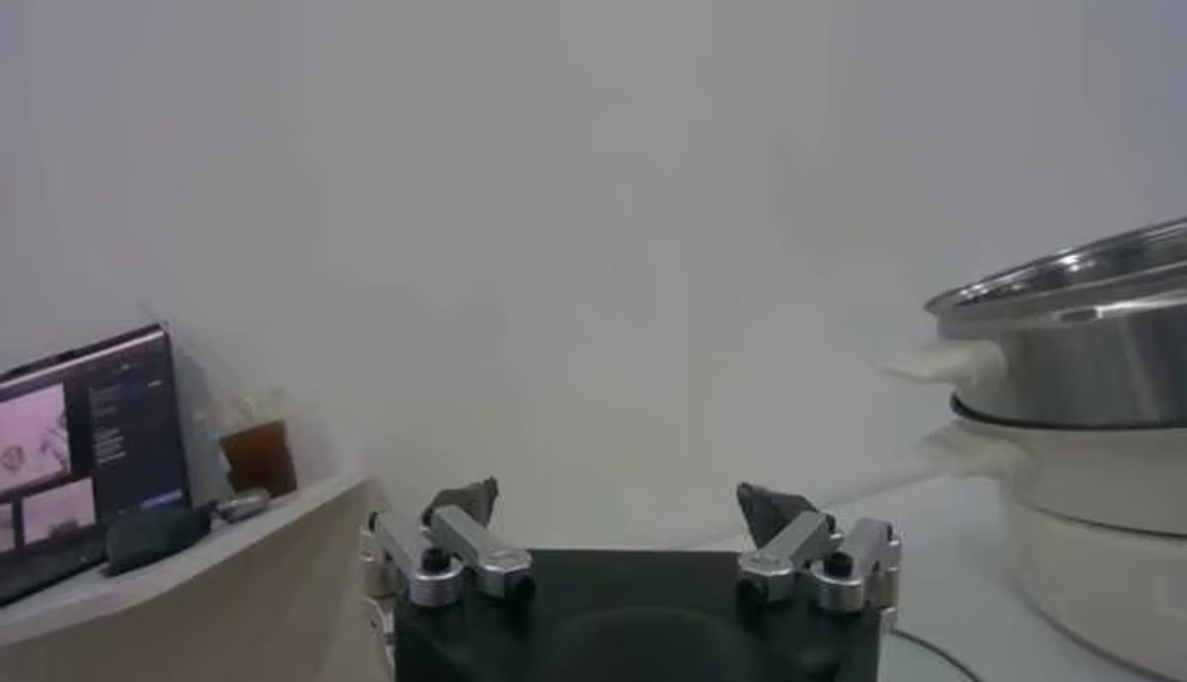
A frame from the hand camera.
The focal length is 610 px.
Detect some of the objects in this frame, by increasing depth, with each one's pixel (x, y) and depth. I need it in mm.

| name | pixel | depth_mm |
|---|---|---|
| white electric pot | [1121, 479] | 307 |
| white electric pot | [1123, 593] | 320 |
| black laptop | [89, 436] | 772 |

